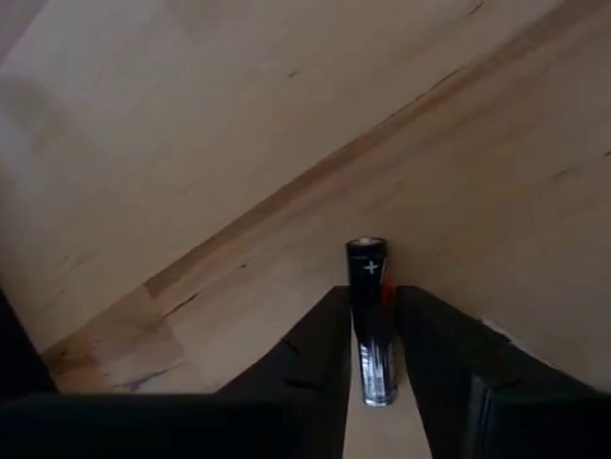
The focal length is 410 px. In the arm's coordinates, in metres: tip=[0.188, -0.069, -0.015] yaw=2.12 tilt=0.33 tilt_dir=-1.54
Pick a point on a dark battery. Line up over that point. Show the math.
Dark battery: pixel (369, 318)
Spot straight below the gripper: (374, 305)
Offset right in the image ≈ 0.000 m
Offset up in the image ≈ 0.000 m
Image right, in the arm's axes = (cos(yaw), sin(yaw)) = (cos(2.12), sin(2.12)) = (-0.522, 0.853)
Image up, in the arm's axes = (-sin(yaw), cos(yaw)) = (-0.853, -0.522)
Move = offset right × image right + offset up × image up = 0.000 × (-0.522, 0.853) + 0.000 × (-0.853, -0.522) = (0.000, 0.000) m
Target = tip + move = (0.188, -0.069) + (0.000, 0.000) = (0.188, -0.069) m
Distance to move = √(0.000² + 0.000²) = 0.000 m
Lined up already (within 0.02 m)? 0.000 < 0.02, so yes
